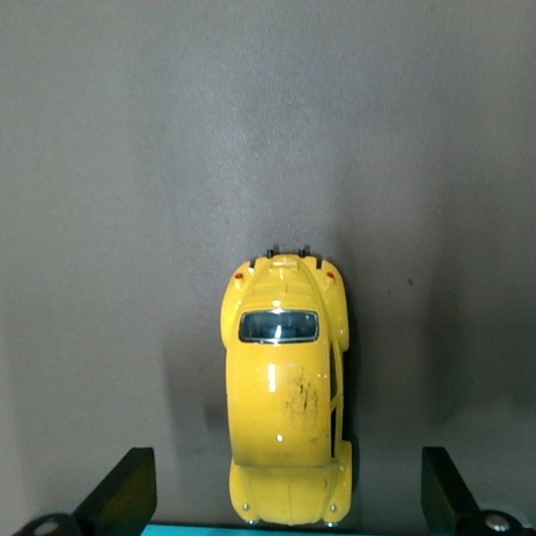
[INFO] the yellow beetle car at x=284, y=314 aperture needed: 4.0 cm
